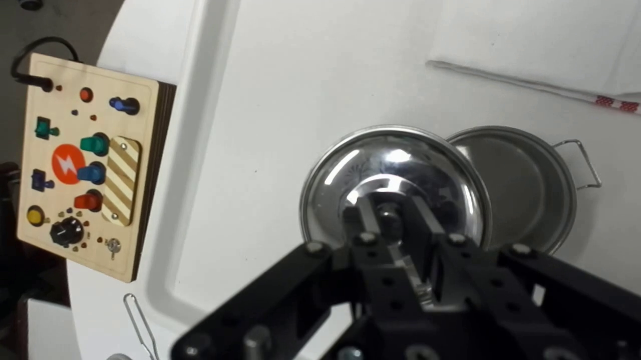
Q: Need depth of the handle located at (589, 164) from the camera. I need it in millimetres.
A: 253 mm
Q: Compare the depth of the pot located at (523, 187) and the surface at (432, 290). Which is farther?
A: the pot located at (523, 187)
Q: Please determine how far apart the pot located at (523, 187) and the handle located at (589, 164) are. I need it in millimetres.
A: 46 mm
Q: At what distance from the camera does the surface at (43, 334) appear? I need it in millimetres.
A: 897 mm
